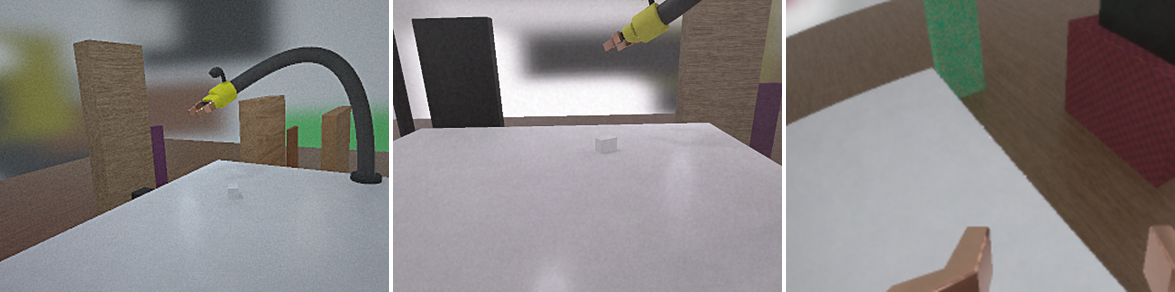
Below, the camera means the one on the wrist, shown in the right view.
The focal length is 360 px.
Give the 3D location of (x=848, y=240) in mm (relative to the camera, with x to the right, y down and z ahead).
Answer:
(-184, 124, 460)

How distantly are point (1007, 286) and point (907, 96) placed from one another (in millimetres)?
457

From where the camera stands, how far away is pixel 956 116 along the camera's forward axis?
2.106 ft

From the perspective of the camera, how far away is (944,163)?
0.550 m

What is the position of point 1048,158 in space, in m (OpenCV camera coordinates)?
(0.336, 0.061, 1.745)

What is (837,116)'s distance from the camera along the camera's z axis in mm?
699

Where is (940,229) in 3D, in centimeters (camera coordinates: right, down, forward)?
(-5.3, 10.7, 45.6)

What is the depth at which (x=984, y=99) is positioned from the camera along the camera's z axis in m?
2.204

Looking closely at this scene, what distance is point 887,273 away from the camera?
1.358 ft

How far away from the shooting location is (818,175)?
1.862 feet

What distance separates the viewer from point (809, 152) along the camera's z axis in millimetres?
619

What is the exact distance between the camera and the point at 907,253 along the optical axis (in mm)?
433

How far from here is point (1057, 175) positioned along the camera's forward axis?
5.403ft
